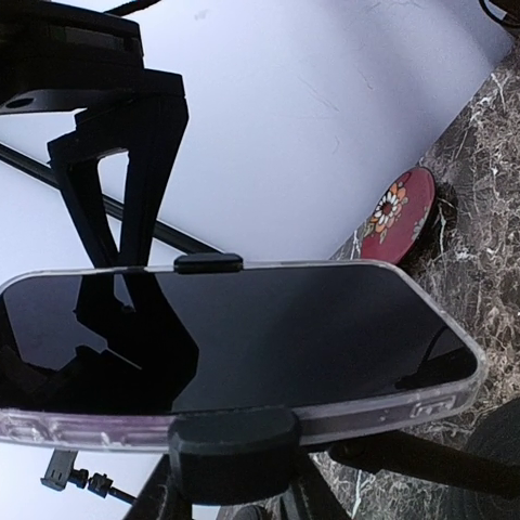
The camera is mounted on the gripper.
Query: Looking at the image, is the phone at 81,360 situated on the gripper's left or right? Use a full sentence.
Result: Relative to my fingers, the phone at 81,360 is on my left.
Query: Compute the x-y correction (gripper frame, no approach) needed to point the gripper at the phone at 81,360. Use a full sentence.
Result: The alignment correction needed for the phone at 81,360 in the gripper's frame is 39 millimetres to the left and 29 millimetres up.
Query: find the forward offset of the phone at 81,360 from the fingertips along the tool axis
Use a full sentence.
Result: Only counting the approach direction, the phone at 81,360 is forward of the fingertip plane by 6 millimetres.
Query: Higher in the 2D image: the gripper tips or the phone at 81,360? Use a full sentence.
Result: The phone at 81,360 is higher in the 2D image.
